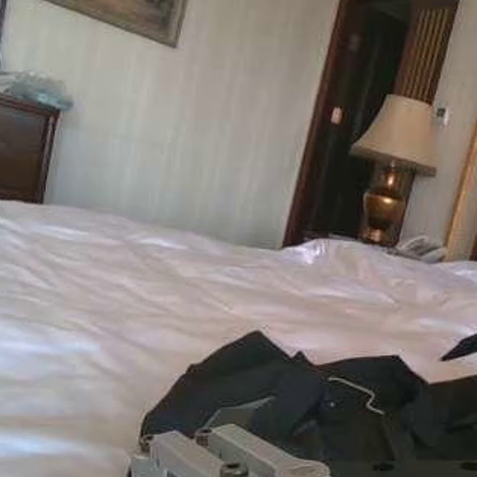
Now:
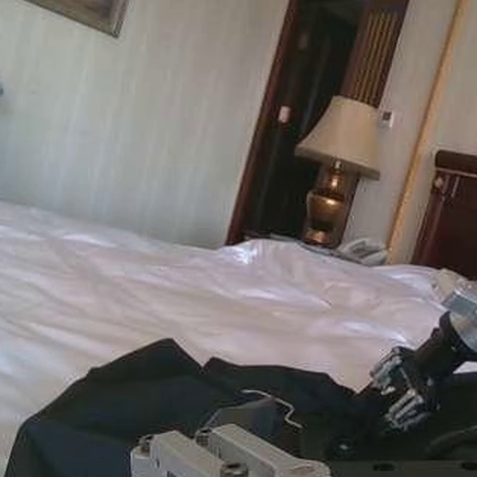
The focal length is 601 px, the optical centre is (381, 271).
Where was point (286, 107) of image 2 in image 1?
[338, 108]
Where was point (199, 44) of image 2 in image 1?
[253, 50]
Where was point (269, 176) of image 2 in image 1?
[324, 178]
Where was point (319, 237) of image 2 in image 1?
[376, 236]
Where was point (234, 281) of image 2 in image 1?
[303, 280]
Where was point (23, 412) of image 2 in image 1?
[134, 406]
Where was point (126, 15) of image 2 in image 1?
[184, 26]
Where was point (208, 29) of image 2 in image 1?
[262, 35]
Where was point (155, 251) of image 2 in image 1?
[224, 252]
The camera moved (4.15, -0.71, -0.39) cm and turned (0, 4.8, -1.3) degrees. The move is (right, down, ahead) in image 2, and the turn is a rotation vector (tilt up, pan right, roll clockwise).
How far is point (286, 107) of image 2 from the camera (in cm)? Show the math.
In image 1: (338, 108)
Lens distortion: small
Without the rotation = (338, 108) rotated by (0, -4.8, 1.3) degrees = (291, 105)
Shift in x = 291 - 286 = 5 px, too small to triangulate
Estimated depth ≈ 398.4 cm
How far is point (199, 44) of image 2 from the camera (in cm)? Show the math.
In image 1: (253, 50)
Lens distortion: small
Without the rotation = (253, 50) rotated by (0, -4.8, 1.3) degrees = (205, 42)
Shift in x = 205 - 199 = 6 px, too small to triangulate
Estimated depth ≈ 368.6 cm
